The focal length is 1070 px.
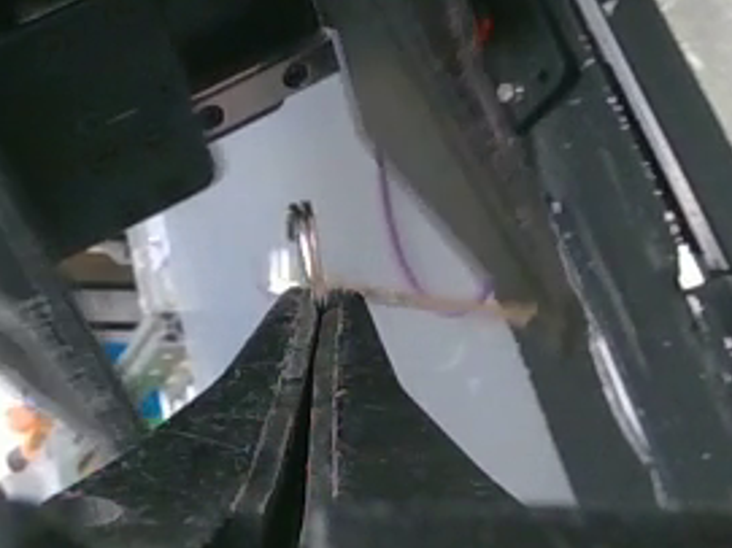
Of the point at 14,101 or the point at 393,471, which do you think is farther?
the point at 14,101

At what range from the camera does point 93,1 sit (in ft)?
0.591

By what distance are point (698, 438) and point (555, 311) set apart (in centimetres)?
31.6

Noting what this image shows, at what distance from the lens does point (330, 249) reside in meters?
0.706

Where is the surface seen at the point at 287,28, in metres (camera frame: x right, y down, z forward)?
(-0.016, -0.050, 0.214)

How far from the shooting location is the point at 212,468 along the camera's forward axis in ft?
0.280

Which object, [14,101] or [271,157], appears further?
[271,157]

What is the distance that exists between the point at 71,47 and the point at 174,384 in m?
0.770

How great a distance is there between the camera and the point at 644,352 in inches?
18.83

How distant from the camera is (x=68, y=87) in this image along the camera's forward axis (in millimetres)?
188

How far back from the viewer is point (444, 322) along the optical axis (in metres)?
0.602

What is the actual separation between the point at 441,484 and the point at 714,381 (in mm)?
391

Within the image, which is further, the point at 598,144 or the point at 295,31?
the point at 598,144

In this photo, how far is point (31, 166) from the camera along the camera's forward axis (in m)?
0.194

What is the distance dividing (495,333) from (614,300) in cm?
8.6

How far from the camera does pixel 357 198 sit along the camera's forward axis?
0.678 meters

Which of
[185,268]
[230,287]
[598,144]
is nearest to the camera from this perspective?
[598,144]

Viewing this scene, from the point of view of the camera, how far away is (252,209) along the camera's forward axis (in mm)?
809

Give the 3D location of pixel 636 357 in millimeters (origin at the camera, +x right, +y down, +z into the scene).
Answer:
(121, 37, 483)

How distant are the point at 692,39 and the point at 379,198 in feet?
0.811

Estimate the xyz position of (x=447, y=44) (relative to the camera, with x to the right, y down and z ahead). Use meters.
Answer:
(0.013, -0.036, 0.164)

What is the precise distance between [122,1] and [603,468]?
14.79 inches

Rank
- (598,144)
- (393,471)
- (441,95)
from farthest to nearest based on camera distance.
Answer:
(598,144)
(441,95)
(393,471)
